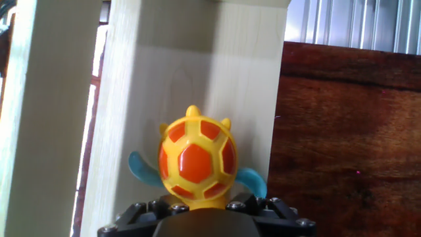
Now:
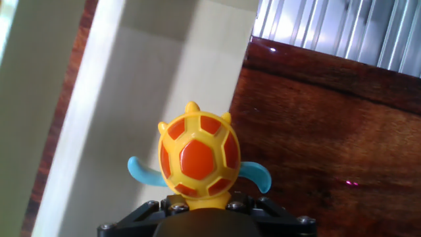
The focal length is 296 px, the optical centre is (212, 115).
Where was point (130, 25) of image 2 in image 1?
[149, 43]
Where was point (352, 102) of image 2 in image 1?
[376, 92]
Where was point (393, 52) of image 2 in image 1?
[408, 37]
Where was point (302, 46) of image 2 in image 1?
[314, 42]
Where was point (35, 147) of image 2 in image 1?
[67, 198]
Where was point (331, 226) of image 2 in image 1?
[378, 227]
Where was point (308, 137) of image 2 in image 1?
[336, 136]
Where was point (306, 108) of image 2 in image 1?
[330, 106]
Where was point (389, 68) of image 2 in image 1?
[406, 52]
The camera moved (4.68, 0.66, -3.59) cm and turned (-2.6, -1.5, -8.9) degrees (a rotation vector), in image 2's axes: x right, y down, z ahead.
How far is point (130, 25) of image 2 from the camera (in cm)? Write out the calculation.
Match in image 1: (149, 43)
Lens distortion: small
Without the rotation = (149, 43) rotated by (2.6, 1.5, 8.9) degrees = (169, 21)
Parallax in x = 169 - 130 = 39 px
Pixels from centre = 169 - 212 = -43 px
Depth = (focal length * move right - pixels from centre * move ahead) / parallax = (296 * 4.68 - (-43) * (-3.59)) / 39 = (1385.28 - 154.37) / 39 = 1230.91 / 39 = 31.6 cm
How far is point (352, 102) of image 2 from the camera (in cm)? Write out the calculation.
Match in image 1: (376, 92)
Lens distortion: small
Without the rotation = (376, 92) rotated by (2.6, 1.5, 8.9) degrees = (389, 105)
Parallax in x = 389 - 352 = 37 px
Pixels from centre = 389 - 212 = 177 px
Depth = (focal length * move right - pixels from centre * move ahead) / parallax = (296 * 4.68 - 177 * (-3.59)) / 37 = (1385.28 - (-635.43)) / 37 = 2020.71 / 37 = 54.6 cm
